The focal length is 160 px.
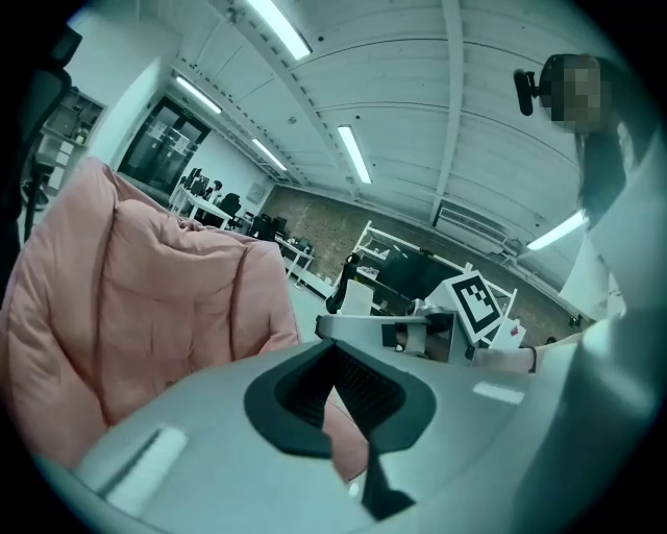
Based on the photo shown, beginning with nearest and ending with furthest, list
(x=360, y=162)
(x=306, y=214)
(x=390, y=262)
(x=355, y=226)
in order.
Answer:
(x=360, y=162) < (x=390, y=262) < (x=355, y=226) < (x=306, y=214)

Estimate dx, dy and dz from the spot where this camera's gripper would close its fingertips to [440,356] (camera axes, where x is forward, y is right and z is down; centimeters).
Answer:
(0.5, 8.9, 3.0)

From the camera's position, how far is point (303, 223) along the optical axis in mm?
4794

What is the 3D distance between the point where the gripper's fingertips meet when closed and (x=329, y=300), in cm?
211.9

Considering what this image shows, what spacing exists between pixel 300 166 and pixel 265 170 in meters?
1.545

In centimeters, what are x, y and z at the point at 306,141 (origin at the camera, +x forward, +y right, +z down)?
(297.3, -58.0, -274.7)

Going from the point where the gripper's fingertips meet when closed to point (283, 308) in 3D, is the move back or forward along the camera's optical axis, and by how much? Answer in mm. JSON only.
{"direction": "forward", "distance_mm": 358}

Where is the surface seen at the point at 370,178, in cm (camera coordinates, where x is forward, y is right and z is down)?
(273.2, 71.2, -161.9)

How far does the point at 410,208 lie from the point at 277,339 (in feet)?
13.518

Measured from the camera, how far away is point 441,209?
2555 millimetres

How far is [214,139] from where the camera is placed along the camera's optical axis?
3251mm

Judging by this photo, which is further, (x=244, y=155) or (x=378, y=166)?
(x=244, y=155)

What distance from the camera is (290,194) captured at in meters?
5.297

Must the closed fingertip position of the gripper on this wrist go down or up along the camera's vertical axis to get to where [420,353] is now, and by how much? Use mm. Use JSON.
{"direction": "down", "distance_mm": 29}

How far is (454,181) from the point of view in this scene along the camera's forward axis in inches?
80.16

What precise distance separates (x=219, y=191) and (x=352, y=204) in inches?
134.53

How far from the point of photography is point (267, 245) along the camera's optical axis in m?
0.557

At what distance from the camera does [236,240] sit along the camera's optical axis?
0.469 metres

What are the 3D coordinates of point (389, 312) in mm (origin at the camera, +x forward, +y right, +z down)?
(2802, 1061, 910)

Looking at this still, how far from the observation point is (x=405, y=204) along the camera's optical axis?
355.2 cm

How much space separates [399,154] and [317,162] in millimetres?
2271

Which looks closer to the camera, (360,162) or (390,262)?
(360,162)

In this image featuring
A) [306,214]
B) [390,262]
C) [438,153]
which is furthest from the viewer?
[306,214]

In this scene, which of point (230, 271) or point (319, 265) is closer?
point (230, 271)

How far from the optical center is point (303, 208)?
493.7 centimetres

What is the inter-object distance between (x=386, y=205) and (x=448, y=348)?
4.282 m

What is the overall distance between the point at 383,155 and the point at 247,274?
305.0 centimetres
